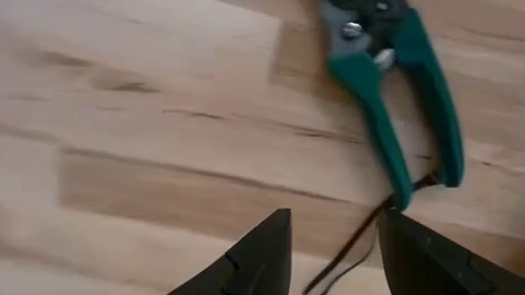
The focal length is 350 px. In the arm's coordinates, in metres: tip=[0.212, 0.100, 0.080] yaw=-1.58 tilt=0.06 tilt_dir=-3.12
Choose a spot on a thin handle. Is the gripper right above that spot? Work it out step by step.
Thin handle: at (353, 68)
Going straight down, the gripper lands at: (327, 124)
Offset right in the image ≈ 0.011 m
Offset up in the image ≈ 0.032 m
Image right, in the arm's axes = (cos(yaw), sin(yaw)) = (cos(-1.58), sin(-1.58)) = (-0.009, -1.000)
Image up, in the arm's axes = (-sin(yaw), cos(yaw)) = (1.000, -0.009)
Move = offset right × image right + offset up × image up = 0.011 × (-0.009, -1.000) + 0.032 × (1.000, -0.009) = (0.032, -0.011) m
Target = tip + move = (0.212, 0.100) + (0.032, -0.011) = (0.244, 0.089) m
Distance to move = √(0.032² + (-0.011)²) = 0.034 m
Lined up (within 0.02 m)? 0.034 ≥ 0.02, so no
